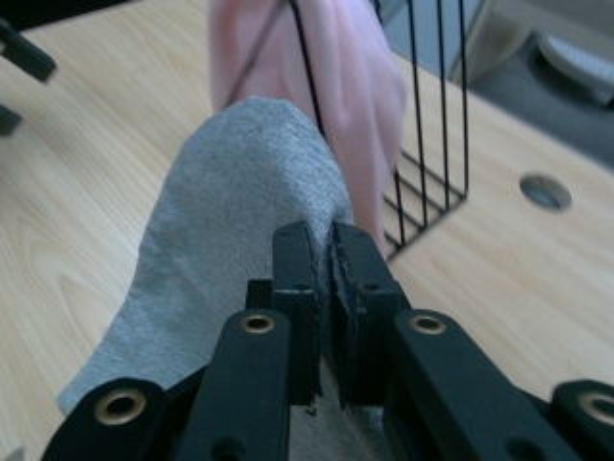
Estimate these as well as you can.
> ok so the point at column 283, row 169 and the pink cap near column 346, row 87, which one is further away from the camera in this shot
The pink cap near column 346, row 87.
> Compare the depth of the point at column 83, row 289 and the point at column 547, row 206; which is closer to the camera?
The point at column 83, row 289.
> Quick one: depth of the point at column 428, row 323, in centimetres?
7.4cm.
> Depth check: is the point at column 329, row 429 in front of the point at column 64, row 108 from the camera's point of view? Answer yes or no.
Yes.
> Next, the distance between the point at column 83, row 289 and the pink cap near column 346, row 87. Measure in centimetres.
22.8cm.
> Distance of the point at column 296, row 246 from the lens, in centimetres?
9.6cm.
